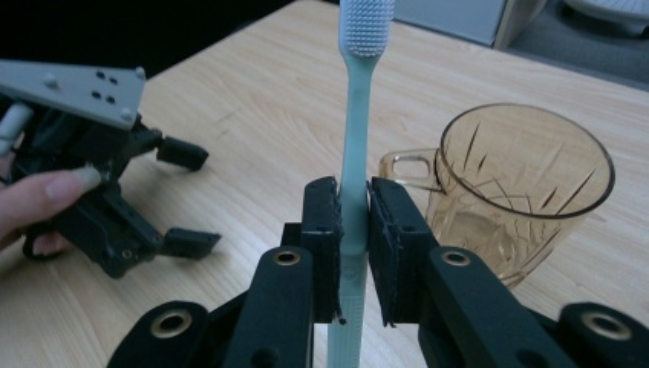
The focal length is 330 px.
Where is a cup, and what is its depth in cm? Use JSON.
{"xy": [519, 177], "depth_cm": 19.5}
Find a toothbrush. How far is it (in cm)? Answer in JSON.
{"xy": [362, 49], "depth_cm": 9.4}
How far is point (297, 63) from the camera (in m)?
0.426
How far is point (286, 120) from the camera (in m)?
0.351
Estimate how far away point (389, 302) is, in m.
0.080
